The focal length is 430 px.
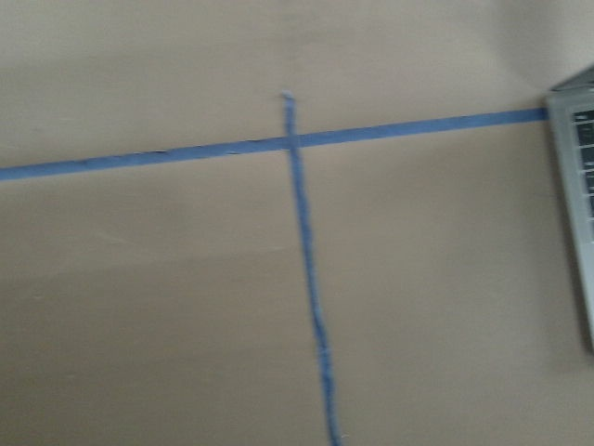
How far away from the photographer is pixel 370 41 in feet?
1.166

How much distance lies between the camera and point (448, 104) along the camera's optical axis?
355mm

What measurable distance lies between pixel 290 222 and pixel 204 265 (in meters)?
0.079

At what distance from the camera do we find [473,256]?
0.355 metres

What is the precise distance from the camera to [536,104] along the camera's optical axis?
13.98 inches

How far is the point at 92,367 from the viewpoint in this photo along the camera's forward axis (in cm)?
35.7

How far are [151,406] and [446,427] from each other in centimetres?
24.4

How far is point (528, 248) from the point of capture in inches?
13.97

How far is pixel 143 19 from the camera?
1.169ft

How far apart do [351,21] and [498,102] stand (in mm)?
138

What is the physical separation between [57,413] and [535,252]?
1.372 ft

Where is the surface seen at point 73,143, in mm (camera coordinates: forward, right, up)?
(357, -185, 68)

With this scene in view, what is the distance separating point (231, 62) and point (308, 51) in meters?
0.064

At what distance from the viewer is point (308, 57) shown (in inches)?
14.01

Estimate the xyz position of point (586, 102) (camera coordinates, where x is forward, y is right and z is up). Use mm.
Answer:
(355, 239, 101)

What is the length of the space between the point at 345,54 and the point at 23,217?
299 millimetres

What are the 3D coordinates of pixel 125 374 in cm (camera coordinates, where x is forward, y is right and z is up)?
(35.7, -14.2, -12.4)

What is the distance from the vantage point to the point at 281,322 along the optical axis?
356mm
